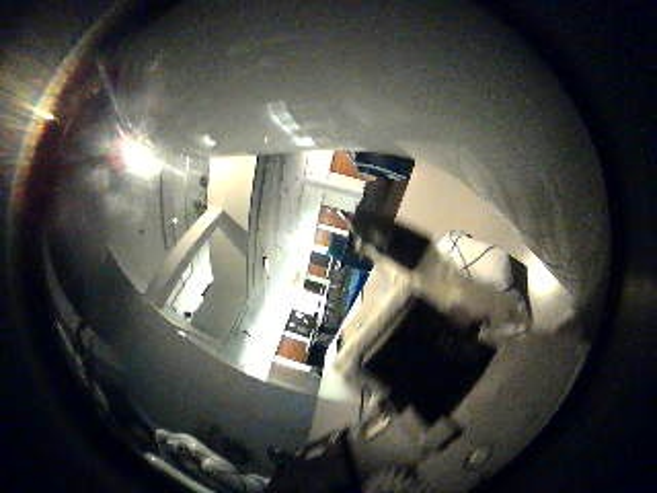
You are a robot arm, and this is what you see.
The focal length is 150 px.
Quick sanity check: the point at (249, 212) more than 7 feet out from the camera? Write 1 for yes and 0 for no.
1
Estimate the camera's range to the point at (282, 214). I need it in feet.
16.6 feet
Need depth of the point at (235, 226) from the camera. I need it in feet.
11.2 feet
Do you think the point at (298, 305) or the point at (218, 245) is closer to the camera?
the point at (218, 245)
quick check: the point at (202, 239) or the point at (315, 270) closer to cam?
the point at (202, 239)
